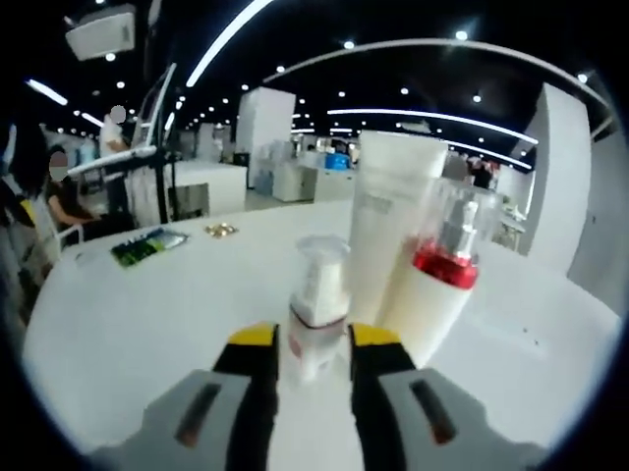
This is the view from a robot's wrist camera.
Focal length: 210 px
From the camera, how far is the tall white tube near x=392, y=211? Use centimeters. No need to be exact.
11 cm
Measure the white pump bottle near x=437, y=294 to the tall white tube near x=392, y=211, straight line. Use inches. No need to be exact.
2 in
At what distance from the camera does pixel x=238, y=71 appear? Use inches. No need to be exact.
117 in
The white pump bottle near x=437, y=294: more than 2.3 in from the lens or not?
yes
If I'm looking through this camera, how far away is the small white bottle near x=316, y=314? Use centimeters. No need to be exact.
10 cm
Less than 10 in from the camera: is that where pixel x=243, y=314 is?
yes
